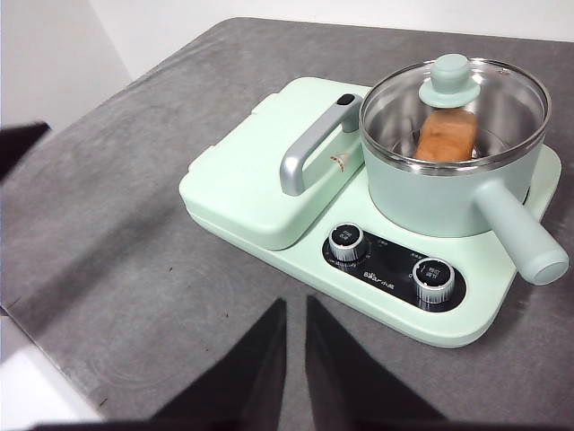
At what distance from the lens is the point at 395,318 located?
1.110ft

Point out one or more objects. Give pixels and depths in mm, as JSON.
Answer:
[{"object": "orange-brown potato", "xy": [446, 135], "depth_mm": 346}, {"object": "lid", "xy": [451, 76], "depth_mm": 327}, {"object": "steamer", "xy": [439, 192], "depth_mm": 334}]

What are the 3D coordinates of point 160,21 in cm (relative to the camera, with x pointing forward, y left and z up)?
(123.3, 40.4, 58.3)

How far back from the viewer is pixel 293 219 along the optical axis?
0.40 m

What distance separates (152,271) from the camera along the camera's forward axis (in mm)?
508

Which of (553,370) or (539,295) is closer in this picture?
(553,370)

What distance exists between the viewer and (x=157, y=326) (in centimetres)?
45.1

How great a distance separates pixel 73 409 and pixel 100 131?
0.54 m

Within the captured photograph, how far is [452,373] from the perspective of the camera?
349 mm

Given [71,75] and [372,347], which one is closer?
[372,347]

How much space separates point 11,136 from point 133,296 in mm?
219

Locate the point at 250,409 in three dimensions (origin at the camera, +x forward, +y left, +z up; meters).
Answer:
(0.071, 0.008, -0.034)

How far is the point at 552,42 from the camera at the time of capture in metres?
0.64

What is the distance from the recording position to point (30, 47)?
4.198 ft

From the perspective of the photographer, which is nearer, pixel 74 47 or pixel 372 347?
pixel 372 347

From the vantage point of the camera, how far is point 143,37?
134.5 centimetres

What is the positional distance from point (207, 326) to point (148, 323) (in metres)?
0.07

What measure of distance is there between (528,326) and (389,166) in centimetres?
19.0
